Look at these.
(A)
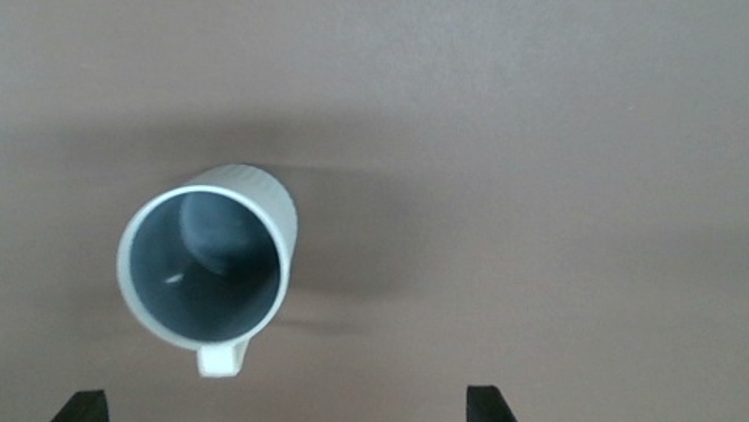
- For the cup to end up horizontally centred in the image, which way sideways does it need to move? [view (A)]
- Right
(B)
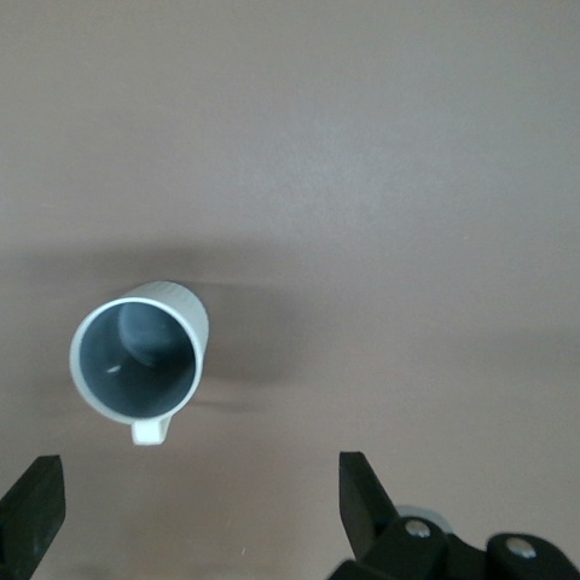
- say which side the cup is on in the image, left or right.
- Left
